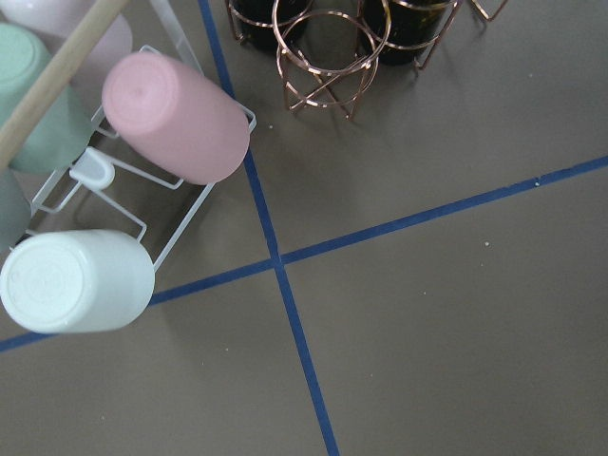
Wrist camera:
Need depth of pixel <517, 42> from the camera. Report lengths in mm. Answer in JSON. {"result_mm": 446}
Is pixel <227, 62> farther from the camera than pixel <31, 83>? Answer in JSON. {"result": true}
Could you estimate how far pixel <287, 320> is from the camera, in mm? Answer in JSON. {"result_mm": 415}
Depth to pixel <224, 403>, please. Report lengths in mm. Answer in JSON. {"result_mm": 406}
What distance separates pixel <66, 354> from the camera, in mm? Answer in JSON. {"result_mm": 408}
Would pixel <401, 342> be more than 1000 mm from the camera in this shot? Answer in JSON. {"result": false}
